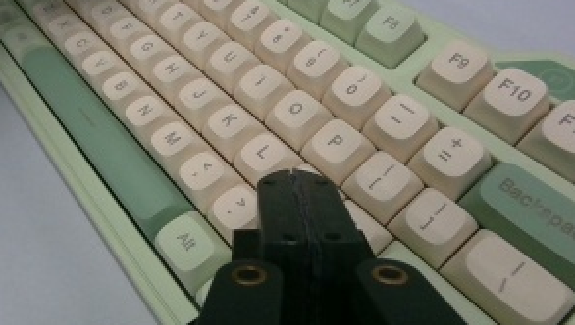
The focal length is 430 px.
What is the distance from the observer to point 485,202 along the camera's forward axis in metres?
0.119

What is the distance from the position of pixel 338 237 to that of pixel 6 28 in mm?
207

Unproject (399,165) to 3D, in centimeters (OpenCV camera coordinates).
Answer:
(3.3, 0.1, 13.1)

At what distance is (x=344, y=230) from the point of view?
0.079 metres

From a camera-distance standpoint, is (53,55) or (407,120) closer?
(407,120)

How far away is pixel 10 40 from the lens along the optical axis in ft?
0.641

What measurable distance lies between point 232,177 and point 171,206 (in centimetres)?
2.2

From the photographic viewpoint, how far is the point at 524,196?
0.118m

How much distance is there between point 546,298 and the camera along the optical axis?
106 millimetres

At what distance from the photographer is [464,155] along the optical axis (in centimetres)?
12.7

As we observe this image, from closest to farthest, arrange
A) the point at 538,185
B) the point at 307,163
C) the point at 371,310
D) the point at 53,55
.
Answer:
1. the point at 371,310
2. the point at 538,185
3. the point at 307,163
4. the point at 53,55

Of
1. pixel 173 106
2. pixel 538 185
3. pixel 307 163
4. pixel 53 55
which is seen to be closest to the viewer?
pixel 538 185

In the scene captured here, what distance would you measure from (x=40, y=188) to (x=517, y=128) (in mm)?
183

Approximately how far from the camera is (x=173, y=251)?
0.127 metres

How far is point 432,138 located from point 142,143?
0.328 ft

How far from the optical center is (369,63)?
6.23 inches

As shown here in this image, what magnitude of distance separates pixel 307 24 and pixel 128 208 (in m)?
0.099

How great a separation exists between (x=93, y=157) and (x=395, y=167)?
10.6cm

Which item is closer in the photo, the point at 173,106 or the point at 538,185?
the point at 538,185

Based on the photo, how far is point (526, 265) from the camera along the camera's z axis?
0.363ft

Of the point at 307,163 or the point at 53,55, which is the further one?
the point at 53,55

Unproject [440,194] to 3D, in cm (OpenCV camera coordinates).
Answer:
(4.3, 0.9, 12.4)

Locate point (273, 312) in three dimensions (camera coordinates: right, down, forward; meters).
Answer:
(-0.002, 0.021, 0.060)
